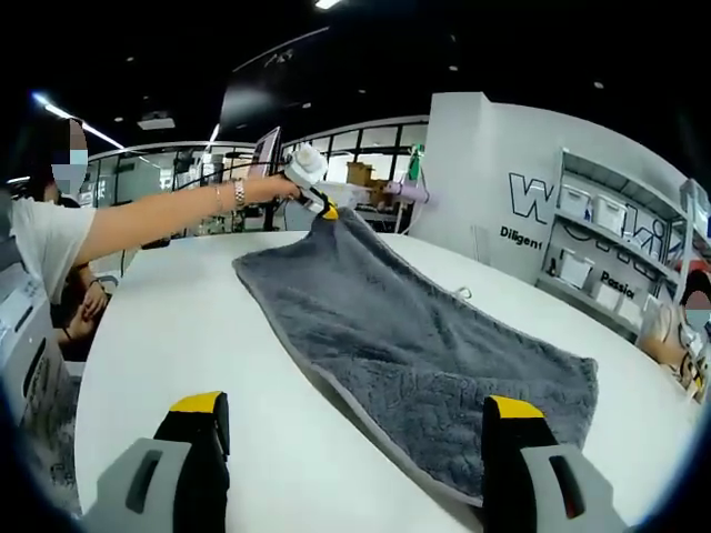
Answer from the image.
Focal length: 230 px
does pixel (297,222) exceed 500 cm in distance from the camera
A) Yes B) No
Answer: B) No
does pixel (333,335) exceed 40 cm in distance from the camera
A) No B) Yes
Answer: A) No
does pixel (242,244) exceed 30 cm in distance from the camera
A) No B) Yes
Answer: B) Yes
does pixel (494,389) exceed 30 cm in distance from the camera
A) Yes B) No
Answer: B) No
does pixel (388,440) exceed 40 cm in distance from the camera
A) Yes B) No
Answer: B) No
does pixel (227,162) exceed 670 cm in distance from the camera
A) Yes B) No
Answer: B) No
